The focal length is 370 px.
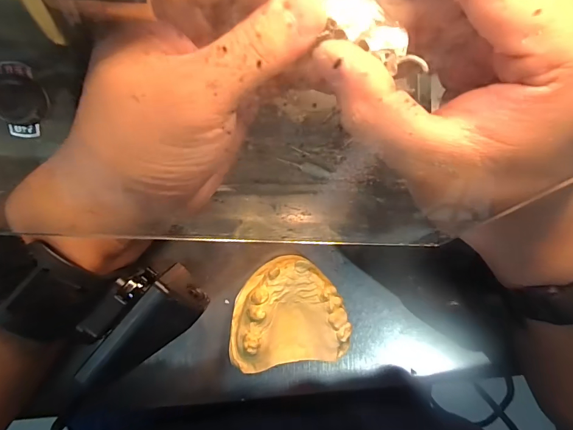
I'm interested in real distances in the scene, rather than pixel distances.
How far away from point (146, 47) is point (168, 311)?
12.0cm

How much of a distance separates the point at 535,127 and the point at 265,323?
0.165 metres

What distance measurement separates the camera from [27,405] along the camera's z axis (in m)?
0.213

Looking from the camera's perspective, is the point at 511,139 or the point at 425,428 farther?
the point at 425,428

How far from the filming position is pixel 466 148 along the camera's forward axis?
122mm

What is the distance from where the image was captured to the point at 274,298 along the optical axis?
8.60 inches

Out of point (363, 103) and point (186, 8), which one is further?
point (186, 8)

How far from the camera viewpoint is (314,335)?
0.750 feet

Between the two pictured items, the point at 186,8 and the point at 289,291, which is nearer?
the point at 186,8

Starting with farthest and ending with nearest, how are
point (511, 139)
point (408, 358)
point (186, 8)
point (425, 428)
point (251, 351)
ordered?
1. point (425, 428)
2. point (408, 358)
3. point (251, 351)
4. point (186, 8)
5. point (511, 139)

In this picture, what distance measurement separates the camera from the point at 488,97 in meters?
0.119

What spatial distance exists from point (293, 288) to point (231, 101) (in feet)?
0.402

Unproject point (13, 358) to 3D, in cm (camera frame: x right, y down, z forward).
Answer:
(-12.2, 6.4, 17.4)

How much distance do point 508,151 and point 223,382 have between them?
0.215 m

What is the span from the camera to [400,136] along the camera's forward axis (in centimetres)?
12.5

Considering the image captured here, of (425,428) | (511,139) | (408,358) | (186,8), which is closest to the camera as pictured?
(511,139)

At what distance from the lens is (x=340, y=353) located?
23.2 centimetres

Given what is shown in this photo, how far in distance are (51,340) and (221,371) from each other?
10.5 cm

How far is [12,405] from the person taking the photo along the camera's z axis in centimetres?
20.4

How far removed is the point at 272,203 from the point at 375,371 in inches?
5.36

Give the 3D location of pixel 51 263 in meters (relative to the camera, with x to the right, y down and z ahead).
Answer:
(-0.096, 0.020, 0.158)

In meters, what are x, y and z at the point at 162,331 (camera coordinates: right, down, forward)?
(-0.063, 0.059, 0.194)

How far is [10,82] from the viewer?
0.156 m
